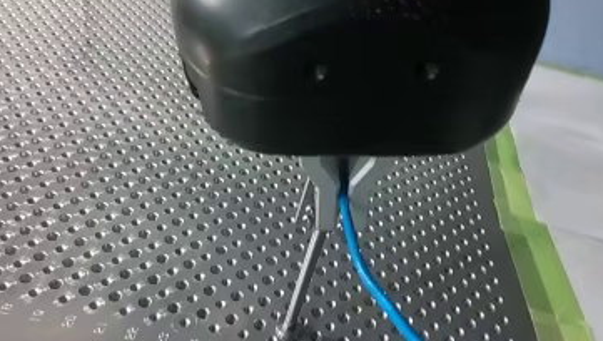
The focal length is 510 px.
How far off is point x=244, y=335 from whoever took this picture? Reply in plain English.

From the lens, point x=244, y=335 is about 0.34 m away.

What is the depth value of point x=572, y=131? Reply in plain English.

Point x=572, y=131 has a depth from the camera of 0.71 m.

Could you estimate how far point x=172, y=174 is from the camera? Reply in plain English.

Along the camera's viewing axis, point x=172, y=174 is 0.45 m out.

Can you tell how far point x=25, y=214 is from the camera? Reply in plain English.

Point x=25, y=214 sits 0.38 m from the camera.

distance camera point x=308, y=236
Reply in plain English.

The depth at point x=308, y=236 is 0.43 m.

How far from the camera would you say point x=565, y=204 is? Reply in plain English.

Point x=565, y=204 appears at a camera distance of 0.55 m.

